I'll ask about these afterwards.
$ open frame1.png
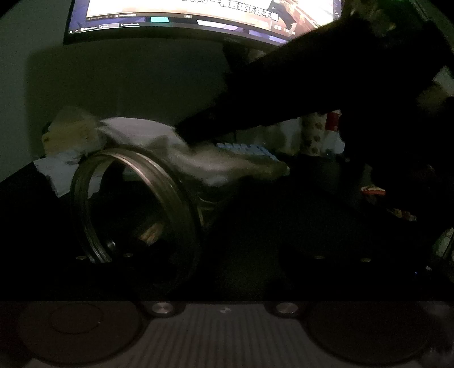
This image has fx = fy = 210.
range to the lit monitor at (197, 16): 32.3 centimeters
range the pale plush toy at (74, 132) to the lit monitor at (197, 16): 39.5 centimeters
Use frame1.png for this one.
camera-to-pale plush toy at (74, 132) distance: 41.7 centimeters
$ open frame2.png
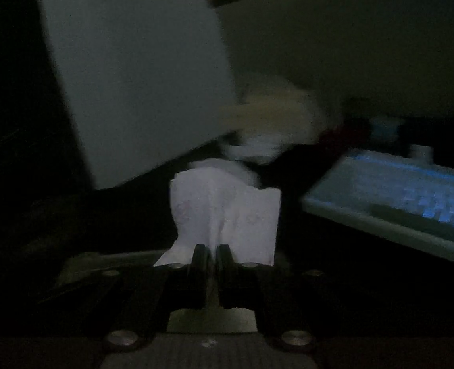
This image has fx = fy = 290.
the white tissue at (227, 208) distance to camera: 14.1 centimeters
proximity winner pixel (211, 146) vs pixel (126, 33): pixel (211, 146)
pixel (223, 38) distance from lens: 81.1 centimeters
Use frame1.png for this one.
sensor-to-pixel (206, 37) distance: 35.6 centimeters
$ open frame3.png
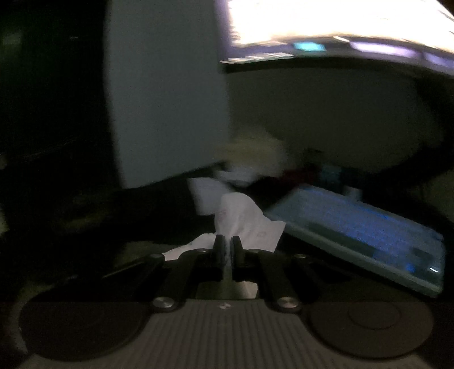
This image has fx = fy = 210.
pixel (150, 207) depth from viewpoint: 45.3 centimeters
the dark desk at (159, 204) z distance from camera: 46.3 centimeters
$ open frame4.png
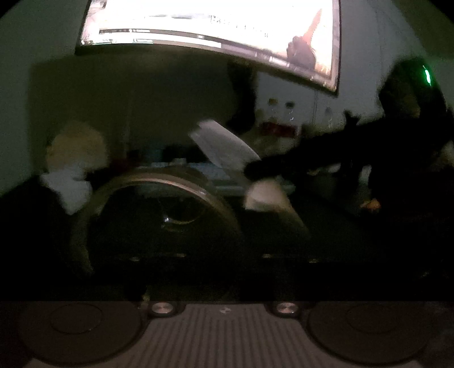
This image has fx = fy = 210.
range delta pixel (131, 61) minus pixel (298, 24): 11.5 centimeters
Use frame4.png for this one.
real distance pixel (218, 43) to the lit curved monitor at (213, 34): 2.5 centimeters
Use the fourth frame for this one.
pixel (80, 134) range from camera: 43.6 centimeters
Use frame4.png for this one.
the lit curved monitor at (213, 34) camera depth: 37.9 centimeters
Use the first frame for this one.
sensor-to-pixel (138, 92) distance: 59.2 centimeters
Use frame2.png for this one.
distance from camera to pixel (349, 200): 33.7 centimeters
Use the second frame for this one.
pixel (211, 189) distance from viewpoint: 14.2 centimeters
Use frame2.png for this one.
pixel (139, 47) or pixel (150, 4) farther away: pixel (139, 47)
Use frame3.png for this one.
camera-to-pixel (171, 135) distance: 123.2 centimeters
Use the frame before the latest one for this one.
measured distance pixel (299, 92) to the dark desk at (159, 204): 52.9 centimeters
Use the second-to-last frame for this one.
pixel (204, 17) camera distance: 74.6 centimeters
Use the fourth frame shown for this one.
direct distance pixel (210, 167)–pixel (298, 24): 48.0 centimeters
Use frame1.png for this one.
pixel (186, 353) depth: 4.2 centimeters
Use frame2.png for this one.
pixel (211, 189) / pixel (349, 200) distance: 25.0 centimeters
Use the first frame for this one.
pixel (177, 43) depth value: 55.3 centimeters
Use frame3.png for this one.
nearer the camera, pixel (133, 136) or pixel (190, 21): pixel (190, 21)
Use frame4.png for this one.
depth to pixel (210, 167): 52.1 centimeters
